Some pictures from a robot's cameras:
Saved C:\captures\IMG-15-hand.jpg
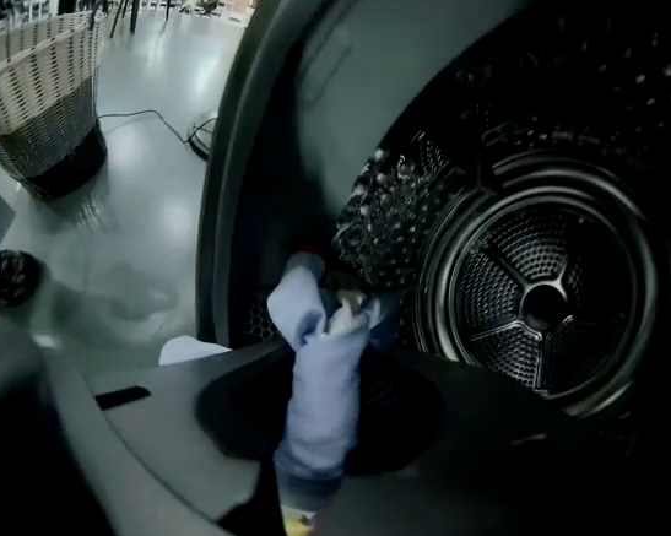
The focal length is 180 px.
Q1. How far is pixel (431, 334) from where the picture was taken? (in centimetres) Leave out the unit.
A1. 41.4

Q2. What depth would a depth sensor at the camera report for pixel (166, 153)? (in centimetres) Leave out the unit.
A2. 40.9

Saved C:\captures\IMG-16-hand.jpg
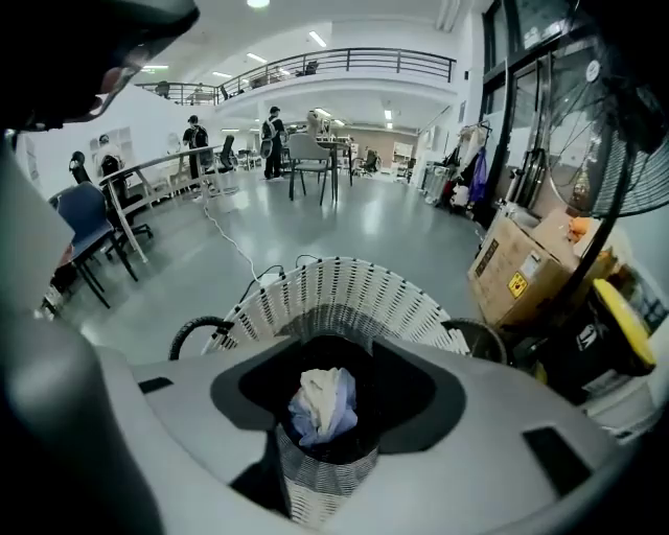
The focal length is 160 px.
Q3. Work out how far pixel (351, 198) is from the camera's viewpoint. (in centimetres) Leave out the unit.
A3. 228.6

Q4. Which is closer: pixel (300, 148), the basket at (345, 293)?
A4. basket at (345, 293)

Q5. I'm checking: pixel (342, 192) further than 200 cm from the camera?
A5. yes

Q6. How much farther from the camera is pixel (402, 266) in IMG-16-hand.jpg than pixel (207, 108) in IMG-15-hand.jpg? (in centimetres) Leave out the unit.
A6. 45.0

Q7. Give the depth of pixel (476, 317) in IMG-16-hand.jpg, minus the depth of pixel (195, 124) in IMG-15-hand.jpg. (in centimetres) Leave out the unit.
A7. 21.1

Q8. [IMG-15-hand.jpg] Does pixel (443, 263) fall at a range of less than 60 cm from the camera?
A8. yes

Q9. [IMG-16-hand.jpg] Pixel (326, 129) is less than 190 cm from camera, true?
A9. no

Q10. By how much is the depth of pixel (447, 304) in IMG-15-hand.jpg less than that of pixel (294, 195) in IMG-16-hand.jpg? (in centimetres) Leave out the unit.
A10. 179.4

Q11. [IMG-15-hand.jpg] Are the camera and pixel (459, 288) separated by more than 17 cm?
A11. yes

